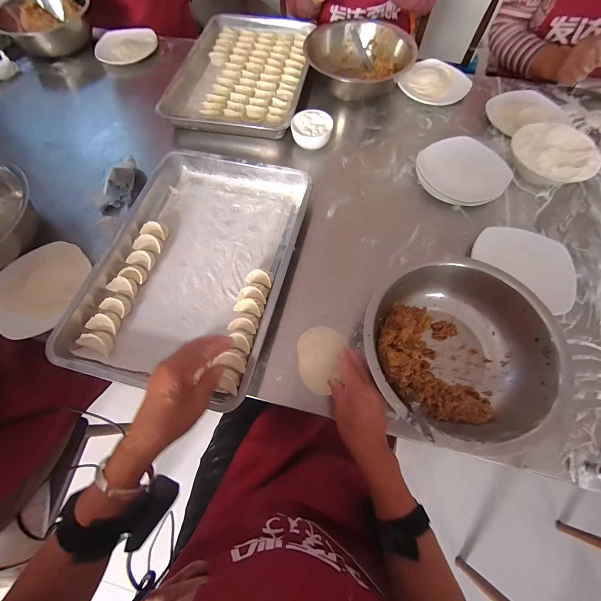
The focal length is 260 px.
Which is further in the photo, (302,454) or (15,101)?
(15,101)

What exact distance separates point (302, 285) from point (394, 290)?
18.5 cm

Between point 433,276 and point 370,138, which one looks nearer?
point 433,276

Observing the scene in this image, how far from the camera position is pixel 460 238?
55.0 cm

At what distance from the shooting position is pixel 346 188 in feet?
2.00

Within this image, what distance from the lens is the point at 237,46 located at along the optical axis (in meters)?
0.81

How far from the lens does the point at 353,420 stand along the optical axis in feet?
1.12

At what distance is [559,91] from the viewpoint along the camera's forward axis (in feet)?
2.41

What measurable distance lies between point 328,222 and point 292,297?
182mm

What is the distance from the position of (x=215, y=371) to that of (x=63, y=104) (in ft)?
3.84

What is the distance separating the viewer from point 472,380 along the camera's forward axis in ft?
1.46

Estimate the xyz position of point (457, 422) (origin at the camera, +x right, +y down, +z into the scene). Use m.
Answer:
(0.239, 0.186, 0.403)

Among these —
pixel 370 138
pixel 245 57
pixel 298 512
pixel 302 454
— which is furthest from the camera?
pixel 245 57

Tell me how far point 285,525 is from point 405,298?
15.19 inches

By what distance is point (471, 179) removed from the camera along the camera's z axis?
22.32 inches

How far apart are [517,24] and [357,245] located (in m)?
0.92

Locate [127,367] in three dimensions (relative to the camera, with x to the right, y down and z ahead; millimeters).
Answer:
(-297, 115, 453)

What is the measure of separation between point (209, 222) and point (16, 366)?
1.601 feet

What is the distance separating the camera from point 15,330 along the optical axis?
0.46 meters

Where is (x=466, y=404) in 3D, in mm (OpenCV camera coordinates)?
(250, 156, 397)

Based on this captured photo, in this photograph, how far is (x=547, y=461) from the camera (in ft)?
1.31

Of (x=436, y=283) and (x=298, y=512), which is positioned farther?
(x=436, y=283)

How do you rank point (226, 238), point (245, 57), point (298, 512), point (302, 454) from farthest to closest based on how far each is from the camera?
point (245, 57)
point (226, 238)
point (302, 454)
point (298, 512)
